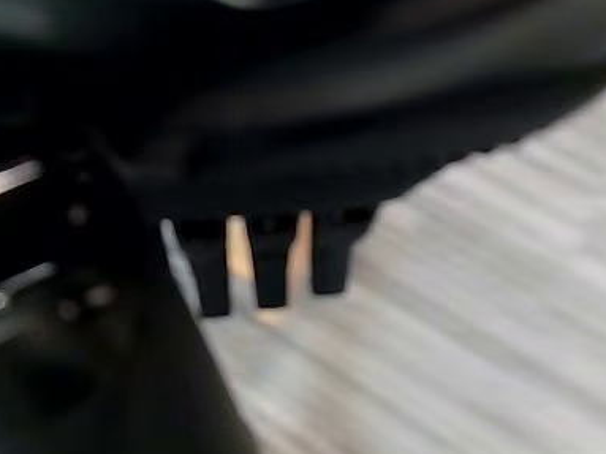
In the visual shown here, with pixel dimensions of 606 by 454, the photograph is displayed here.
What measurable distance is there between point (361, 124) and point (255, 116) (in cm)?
1.2

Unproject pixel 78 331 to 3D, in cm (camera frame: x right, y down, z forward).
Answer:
(-2.8, 1.3, 5.7)

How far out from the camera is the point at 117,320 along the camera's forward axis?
6.2 centimetres

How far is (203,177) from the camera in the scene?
6.5cm

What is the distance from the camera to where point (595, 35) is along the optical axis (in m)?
0.057

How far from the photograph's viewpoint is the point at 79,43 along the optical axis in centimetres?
4.7

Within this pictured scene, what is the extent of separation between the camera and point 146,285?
0.224 feet

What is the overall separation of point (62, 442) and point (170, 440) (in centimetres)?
1.6

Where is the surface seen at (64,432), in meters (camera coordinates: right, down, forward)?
(-0.030, 0.026, 0.056)

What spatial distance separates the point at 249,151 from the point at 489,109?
0.029m

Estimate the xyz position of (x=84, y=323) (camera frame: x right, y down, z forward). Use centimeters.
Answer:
(-2.8, 1.2, 5.8)

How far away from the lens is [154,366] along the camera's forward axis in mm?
66

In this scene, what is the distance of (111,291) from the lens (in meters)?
0.062

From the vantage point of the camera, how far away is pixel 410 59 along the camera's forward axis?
2.05 inches

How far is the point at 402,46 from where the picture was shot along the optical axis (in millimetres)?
51

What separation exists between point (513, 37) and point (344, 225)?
0.224 ft

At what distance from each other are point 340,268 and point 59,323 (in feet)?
0.296

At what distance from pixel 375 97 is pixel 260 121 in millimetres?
13
